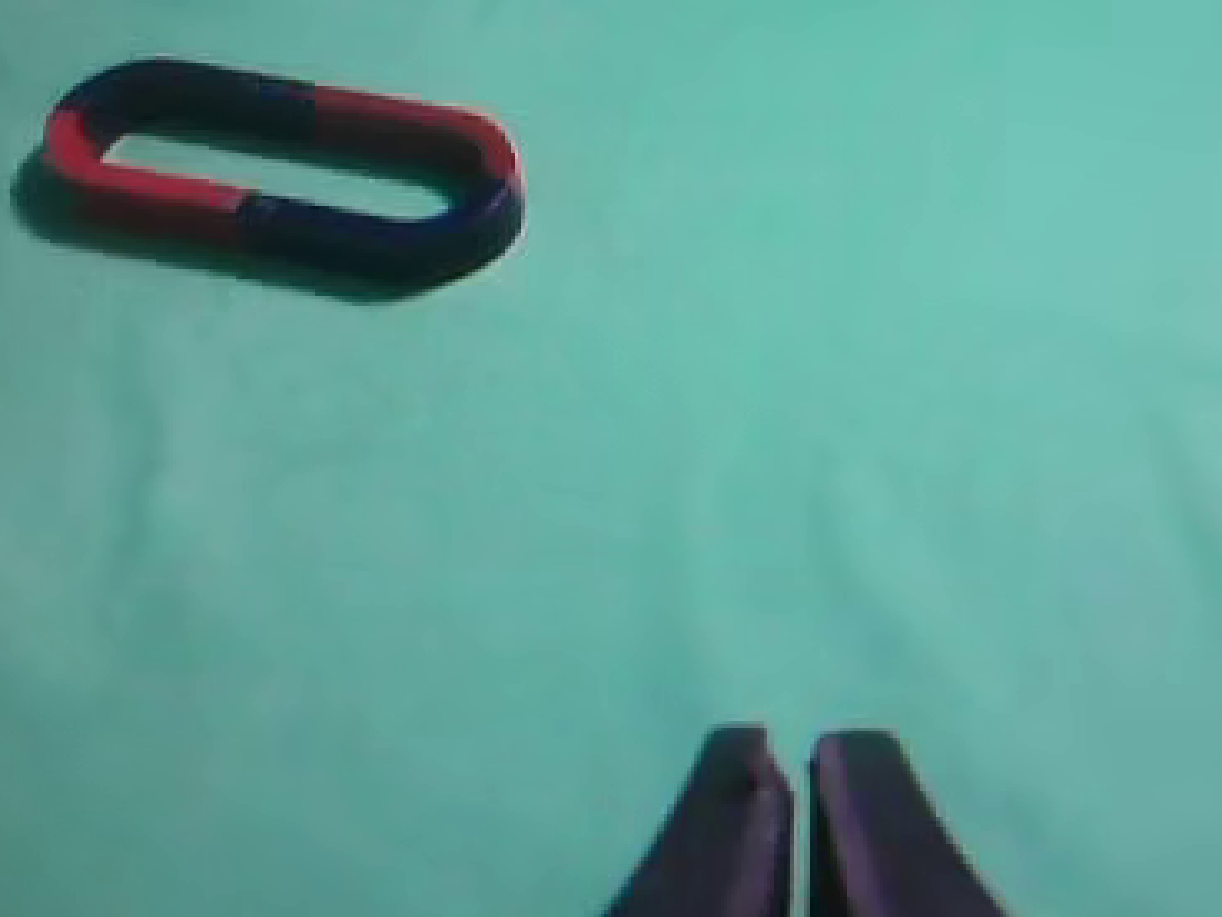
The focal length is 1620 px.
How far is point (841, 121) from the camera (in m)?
0.576
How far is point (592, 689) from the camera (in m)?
0.442
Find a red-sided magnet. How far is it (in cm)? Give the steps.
Pixel: (131, 187)
Edges: (49, 131), (524, 214)
Span in the image = √((524 − 49)² + (214 − 131)²) = 482 px
Actual span ≈ 16.6 cm
Distance from the camera = focal length × actual span / span in the image = 1620 × 16.6 / 482 = 55.8 cm
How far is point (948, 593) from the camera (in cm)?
45.6
